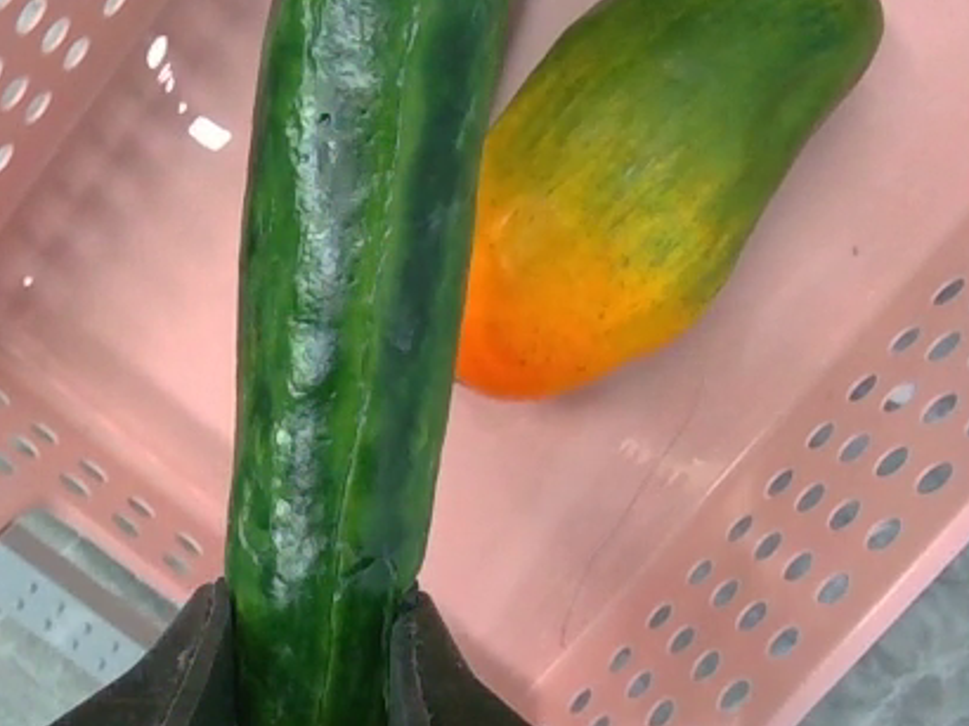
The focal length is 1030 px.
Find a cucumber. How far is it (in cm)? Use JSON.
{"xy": [384, 46], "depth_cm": 11.0}
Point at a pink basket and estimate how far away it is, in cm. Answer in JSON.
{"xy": [703, 519], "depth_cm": 27.2}
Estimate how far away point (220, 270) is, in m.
0.262
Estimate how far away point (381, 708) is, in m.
0.136
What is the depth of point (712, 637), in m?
0.236
